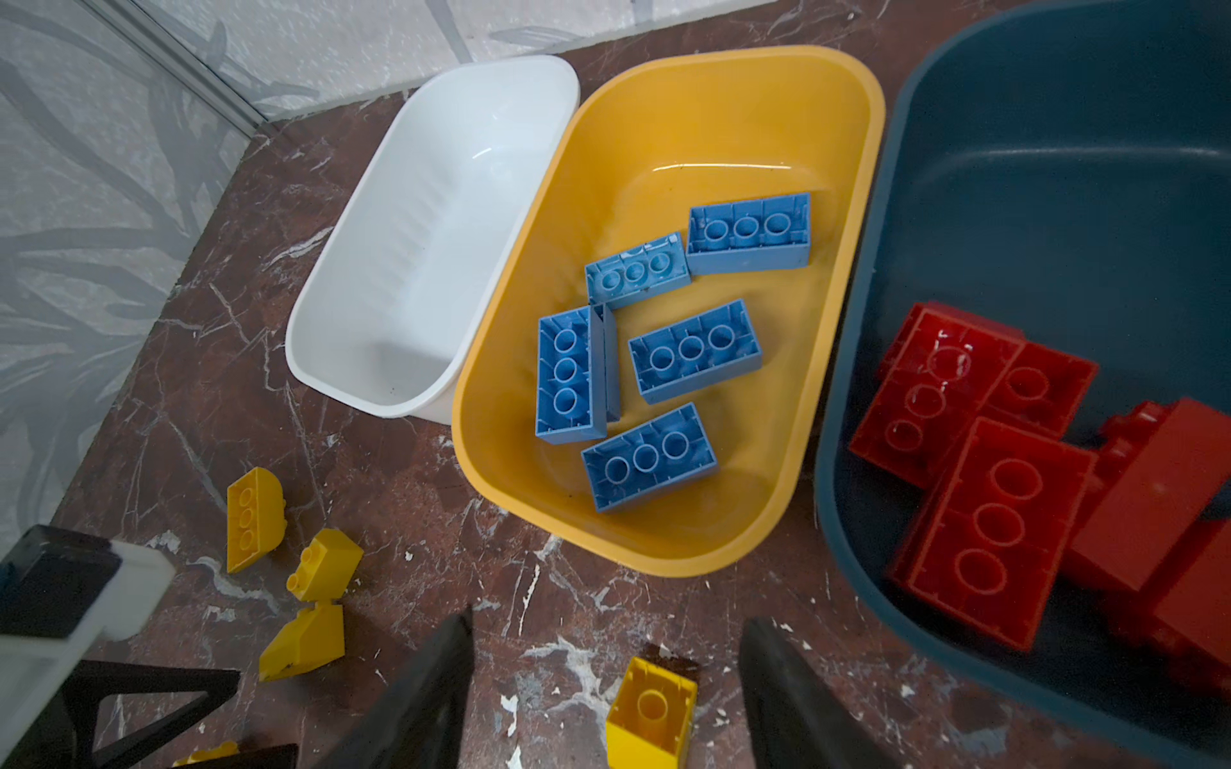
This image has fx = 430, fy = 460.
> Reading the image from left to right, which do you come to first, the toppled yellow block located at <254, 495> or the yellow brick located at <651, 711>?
the toppled yellow block
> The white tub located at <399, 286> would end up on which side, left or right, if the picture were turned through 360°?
left
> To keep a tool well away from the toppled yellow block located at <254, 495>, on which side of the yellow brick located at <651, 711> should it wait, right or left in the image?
right
